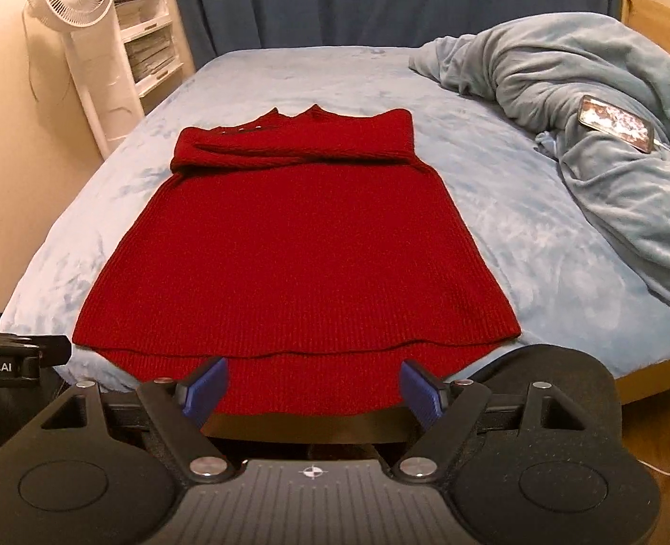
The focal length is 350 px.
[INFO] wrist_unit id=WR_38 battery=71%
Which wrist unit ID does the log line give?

WR_38

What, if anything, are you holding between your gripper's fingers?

You aren't holding anything; the gripper's fingers are open and apart.

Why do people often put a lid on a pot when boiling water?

A lid traps heat, so the water boils faster and uses less energy.

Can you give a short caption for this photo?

Red knit sweater laid on a bed

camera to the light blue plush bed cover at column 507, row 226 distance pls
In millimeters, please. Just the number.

491

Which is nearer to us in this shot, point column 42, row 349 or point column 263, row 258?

point column 42, row 349

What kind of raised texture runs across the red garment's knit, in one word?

Ribbed

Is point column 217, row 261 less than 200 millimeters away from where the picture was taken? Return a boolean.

false

